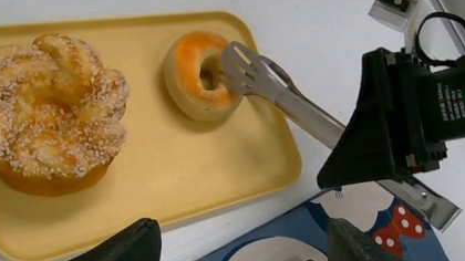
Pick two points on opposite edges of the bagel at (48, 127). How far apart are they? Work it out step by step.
Physical size ≈ 12.7 cm
Edges: (48, 34), (48, 195)
Size in the image = 195 - 34 = 161 px
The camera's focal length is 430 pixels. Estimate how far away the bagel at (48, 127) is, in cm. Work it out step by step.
Distance from the camera = focal length * physical size / size in the image = 430 * 12.7 / 161 = 33.9 cm
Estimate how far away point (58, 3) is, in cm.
42.9
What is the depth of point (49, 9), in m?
0.423
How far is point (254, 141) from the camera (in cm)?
47.4
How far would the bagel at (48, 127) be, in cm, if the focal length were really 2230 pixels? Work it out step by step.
Distance from the camera = focal length * physical size / size in the image = 2230 * 12.7 / 161 = 175.9 cm
